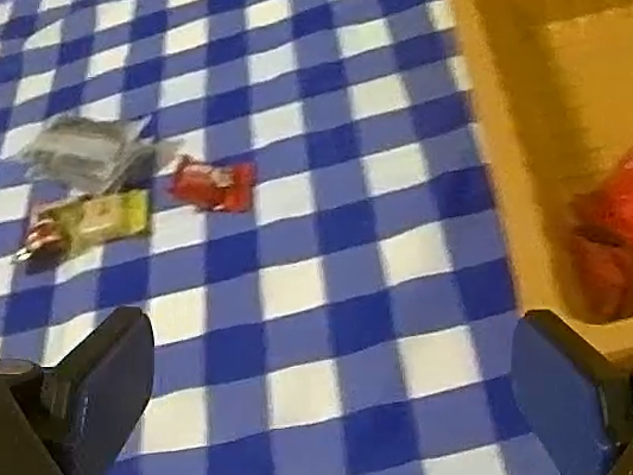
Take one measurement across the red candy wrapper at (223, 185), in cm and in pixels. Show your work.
Actual size ≈ 4.0 cm
Endpoints: (172, 180), (252, 189)
Apparent size = √((252 − 172)² + (189 − 180)²) = 81 px
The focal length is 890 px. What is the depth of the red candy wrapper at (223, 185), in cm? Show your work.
Distance = focal length × actual size ÷ apparent size = 890 × 4.0 ÷ 81 = 44.0 cm
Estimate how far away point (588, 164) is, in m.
0.393
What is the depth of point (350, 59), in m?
0.503
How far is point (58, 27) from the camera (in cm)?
62.8
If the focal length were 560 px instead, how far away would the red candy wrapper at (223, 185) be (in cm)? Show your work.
Distance = focal length × actual size ÷ apparent size = 560 × 4.0 ÷ 81 = 27.7 cm
